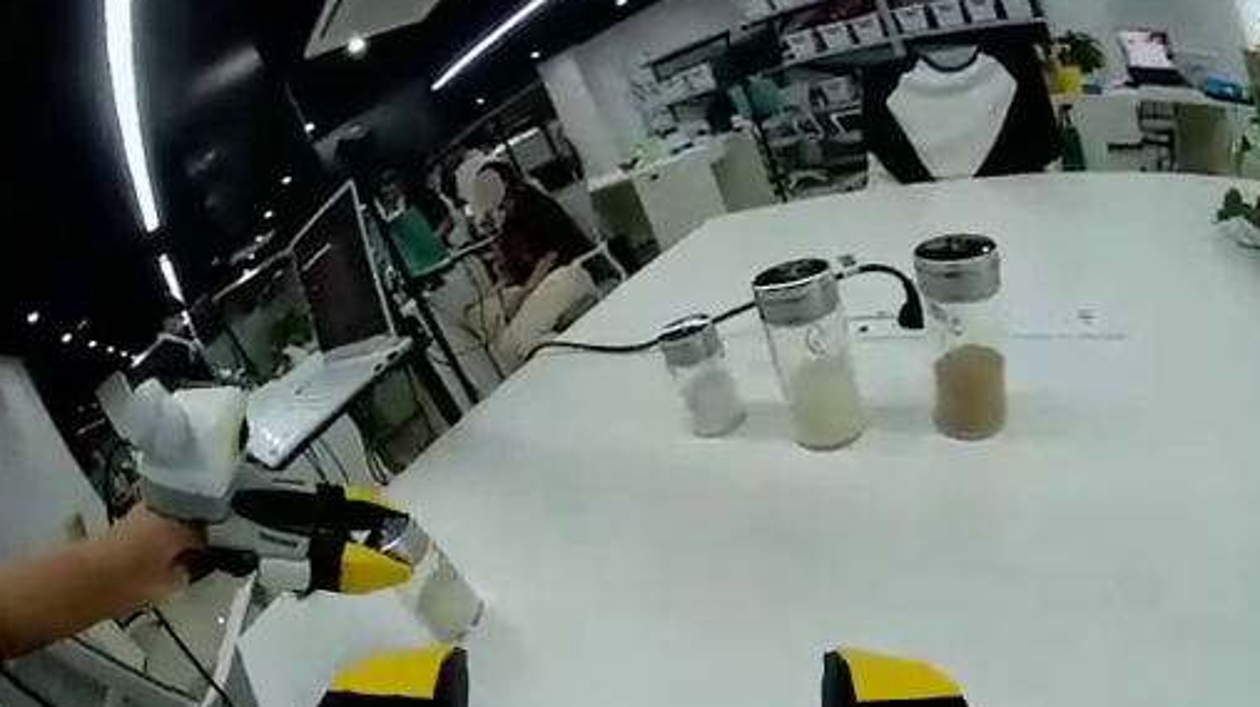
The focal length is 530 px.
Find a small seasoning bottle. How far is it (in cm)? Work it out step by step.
Location: (691, 347)
Opposite edges: (681, 320), (724, 431)
Size in pixels = √((724 - 681)² + (431 - 320)²) = 119 px
Physical size ≈ 9.3 cm
Depth = focal length × physical size / size in pixels = 530 × 9.3 / 119 = 41.4 cm
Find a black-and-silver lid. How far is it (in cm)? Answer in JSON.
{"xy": [795, 294], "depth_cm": 29.6}
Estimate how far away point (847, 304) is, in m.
0.515
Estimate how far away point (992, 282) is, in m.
0.243
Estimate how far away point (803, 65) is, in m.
3.880
